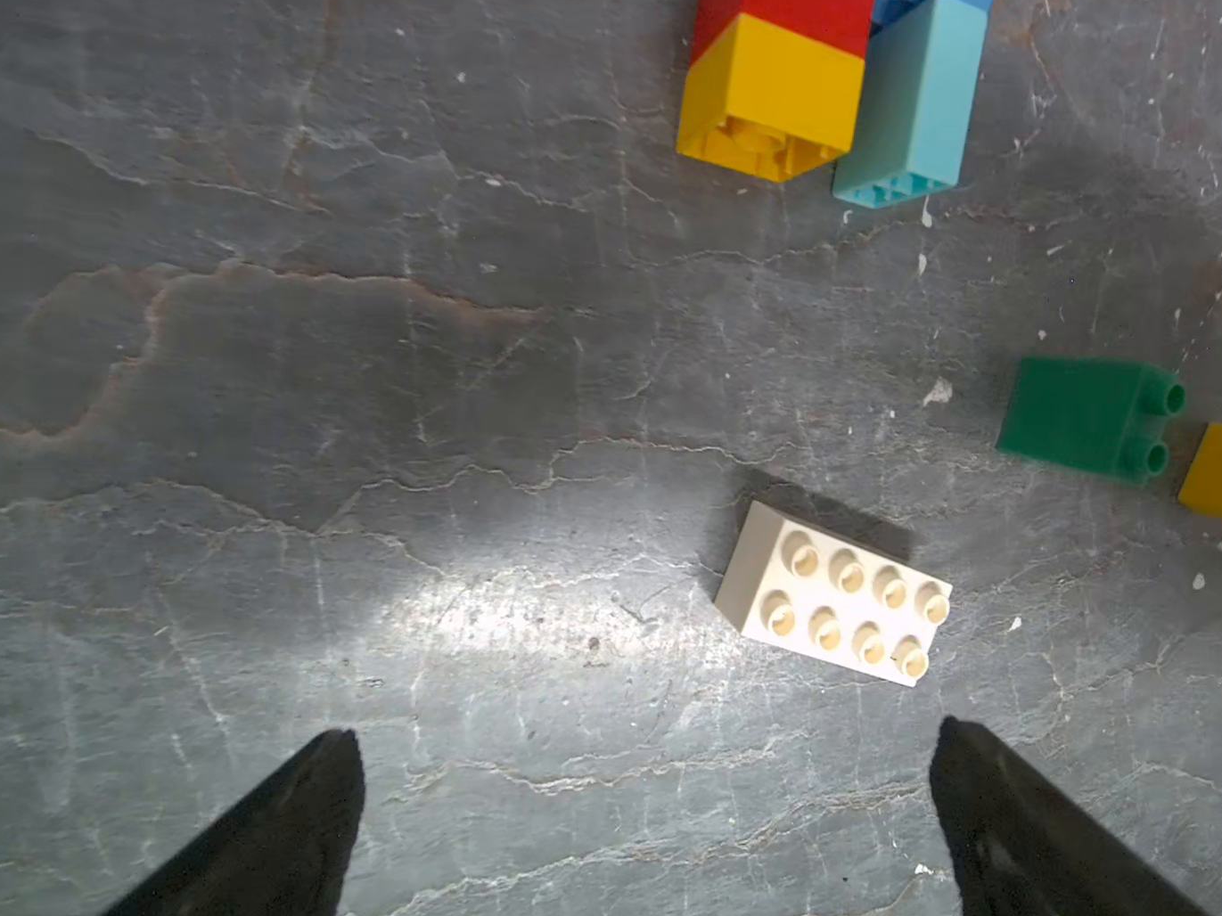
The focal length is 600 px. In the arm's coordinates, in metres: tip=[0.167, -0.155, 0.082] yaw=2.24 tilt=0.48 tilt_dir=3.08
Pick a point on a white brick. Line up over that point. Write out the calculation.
White brick: at (836, 595)
Where the gripper would land: (562, 599)
Offset right in the picture ~ 0.073 m
Offset up in the picture ~ -0.001 m
Picture right, in the arm's axes = (cos(yaw), sin(yaw)) = (cos(2.24), sin(2.24)) = (-0.620, 0.784)
Picture up, in the arm's axes = (-sin(yaw), cos(yaw)) = (-0.784, -0.620)
Move = offset right * picture right + offset up * picture up = 0.073 * (-0.620, 0.784) + (-0.001) * (-0.784, -0.620) = (-0.044, 0.058) m
New position = tip + move = (0.167, -0.155) + (-0.044, 0.058) = (0.123, -0.097) m
Distance to move = sqrt((-0.044)**2 + 0.058**2) = 0.073 m
Lined up already (within 0.02 m)? 0.073 >= 0.02, so no
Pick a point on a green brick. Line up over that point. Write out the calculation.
Green brick: at (1087, 419)
Where the gripper would land: (562, 599)
Offset right in the picture ~ 0.151 m
Offset up in the picture ~ 0.043 m
Picture right, in the arm's axes = (cos(yaw), sin(yaw)) = (cos(2.24), sin(2.24)) = (-0.620, 0.784)
Picture up, in the arm's axes = (-sin(yaw), cos(yaw)) = (-0.784, -0.620)
Move = offset right * picture right + offset up * picture up = 0.151 * (-0.620, 0.784) + 0.043 * (-0.784, -0.620) = (-0.127, 0.092) m
New position = tip + move = (0.167, -0.155) + (-0.127, 0.092) = (0.040, -0.063) m
Distance to move = sqrt((-0.127)**2 + 0.092**2) = 0.157 m
Lined up already (within 0.02 m)? 0.157 >= 0.02, so no
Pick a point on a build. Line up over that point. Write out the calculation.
Build: at (832, 57)
Where the gripper would land: (562, 599)
Offset right in the picture ~ 0.056 m
Offset up in the picture ~ 0.122 m
Picture right, in the arm's axes = (cos(yaw), sin(yaw)) = (cos(2.24), sin(2.24)) = (-0.620, 0.784)
Picture up, in the arm's axes = (-sin(yaw), cos(yaw)) = (-0.784, -0.620)
Move = offset right * picture right + offset up * picture up = 0.056 * (-0.620, 0.784) + 0.122 * (-0.784, -0.620) = (-0.130, -0.032) m
New position = tip + move = (0.167, -0.155) + (-0.130, -0.032) = (0.037, -0.187) m
Distance to move = sqrt((-0.130)**2 + (-0.032)**2) = 0.134 m
Lined up already (within 0.02 m)? 0.134 >= 0.02, so no
